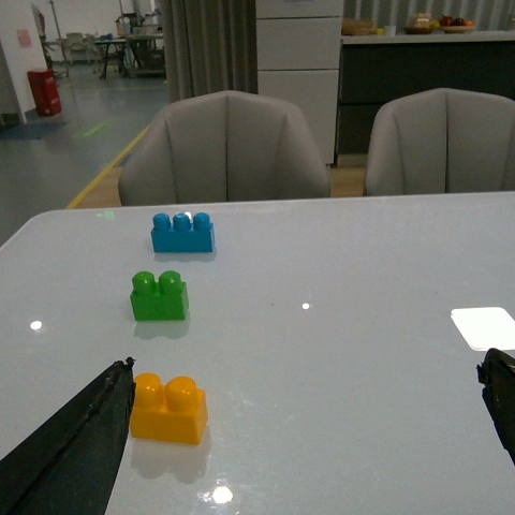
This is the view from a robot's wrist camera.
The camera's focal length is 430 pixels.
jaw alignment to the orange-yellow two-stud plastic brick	8 centimeters to the left; 22 centimeters down
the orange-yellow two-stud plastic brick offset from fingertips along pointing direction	18 centimeters
